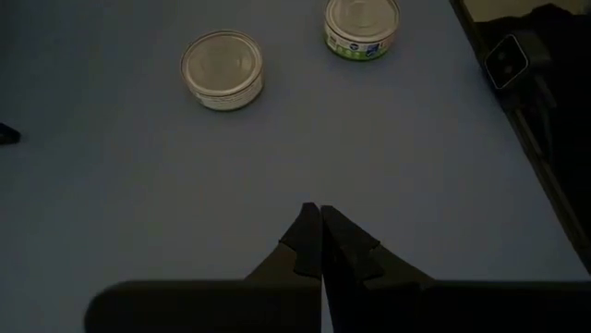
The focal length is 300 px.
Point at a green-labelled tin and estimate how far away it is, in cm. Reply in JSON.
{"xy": [362, 21], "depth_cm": 33.0}
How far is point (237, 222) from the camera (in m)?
0.285
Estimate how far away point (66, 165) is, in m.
0.308
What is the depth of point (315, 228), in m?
0.084
